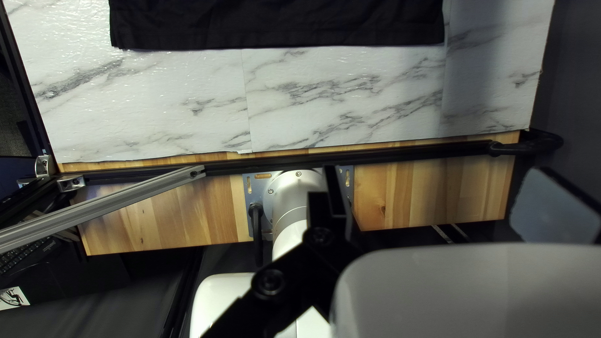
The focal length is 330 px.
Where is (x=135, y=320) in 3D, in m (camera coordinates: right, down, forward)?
(-0.415, 0.400, 0.881)

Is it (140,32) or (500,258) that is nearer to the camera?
(500,258)

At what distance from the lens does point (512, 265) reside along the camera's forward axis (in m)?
0.074

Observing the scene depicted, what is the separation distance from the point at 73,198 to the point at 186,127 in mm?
218

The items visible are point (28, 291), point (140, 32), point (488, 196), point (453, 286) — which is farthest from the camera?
point (28, 291)

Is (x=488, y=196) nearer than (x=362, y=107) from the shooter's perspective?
No

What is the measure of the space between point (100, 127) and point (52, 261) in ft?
1.595

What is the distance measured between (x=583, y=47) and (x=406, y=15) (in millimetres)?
272

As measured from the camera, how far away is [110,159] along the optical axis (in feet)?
1.712

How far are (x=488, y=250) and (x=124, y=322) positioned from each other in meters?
1.010

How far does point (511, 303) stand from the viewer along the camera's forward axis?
0.066 m

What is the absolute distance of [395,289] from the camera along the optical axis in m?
0.070

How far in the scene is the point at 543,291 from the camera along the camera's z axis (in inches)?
2.69

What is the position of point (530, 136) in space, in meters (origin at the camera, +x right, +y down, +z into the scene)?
(0.398, -0.058, 0.546)

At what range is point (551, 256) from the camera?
0.077 metres

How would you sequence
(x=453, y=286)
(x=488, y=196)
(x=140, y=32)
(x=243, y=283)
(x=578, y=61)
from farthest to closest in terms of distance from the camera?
(x=488, y=196) > (x=578, y=61) > (x=140, y=32) > (x=243, y=283) > (x=453, y=286)

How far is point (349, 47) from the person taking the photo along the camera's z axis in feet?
1.594

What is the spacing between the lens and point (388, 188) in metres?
0.576

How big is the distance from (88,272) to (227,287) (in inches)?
27.45

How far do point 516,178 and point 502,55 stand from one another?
0.709 feet

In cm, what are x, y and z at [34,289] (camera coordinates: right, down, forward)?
(-63.9, 29.7, 82.1)

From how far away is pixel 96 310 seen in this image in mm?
901

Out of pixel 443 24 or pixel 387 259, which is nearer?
pixel 387 259
